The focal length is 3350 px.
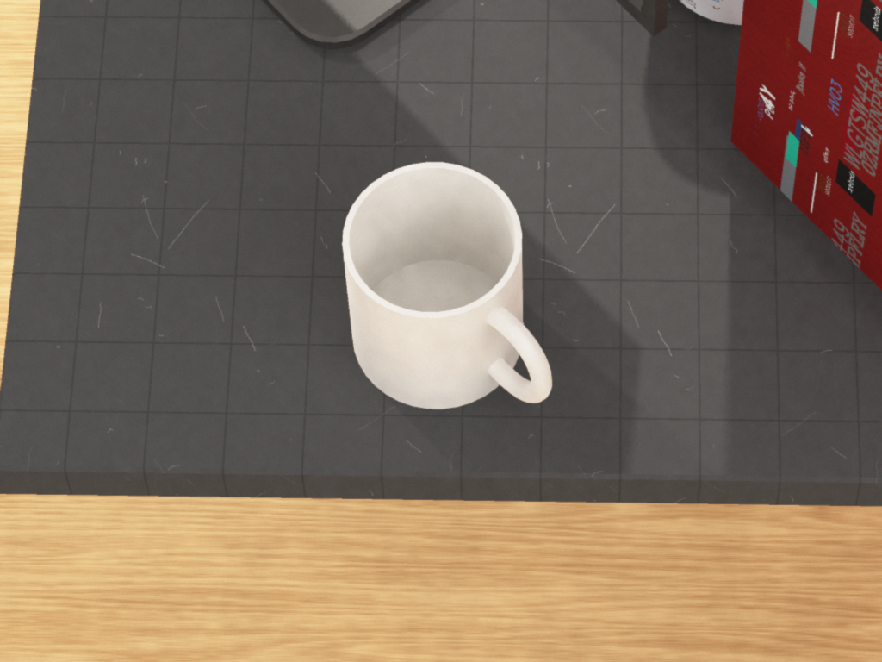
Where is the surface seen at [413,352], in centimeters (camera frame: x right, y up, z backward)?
(-1.3, -1.0, -157.4)

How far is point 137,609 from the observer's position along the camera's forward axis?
7.410ft

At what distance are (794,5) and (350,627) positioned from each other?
823mm

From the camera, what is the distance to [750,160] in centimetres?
168.2

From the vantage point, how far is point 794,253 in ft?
5.437

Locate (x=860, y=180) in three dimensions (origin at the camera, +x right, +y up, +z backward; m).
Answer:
(0.199, 0.071, -1.589)

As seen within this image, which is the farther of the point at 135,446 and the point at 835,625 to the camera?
the point at 835,625

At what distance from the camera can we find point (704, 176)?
168.0 centimetres

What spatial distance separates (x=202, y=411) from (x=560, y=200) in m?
0.210

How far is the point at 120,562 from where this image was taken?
2.276 meters

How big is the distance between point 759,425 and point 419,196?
198 millimetres

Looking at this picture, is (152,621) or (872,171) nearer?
(872,171)

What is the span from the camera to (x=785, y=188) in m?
1.668

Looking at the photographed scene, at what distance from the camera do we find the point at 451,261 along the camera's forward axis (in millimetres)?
1656

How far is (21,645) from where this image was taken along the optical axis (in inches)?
88.52

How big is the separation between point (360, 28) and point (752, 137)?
211mm
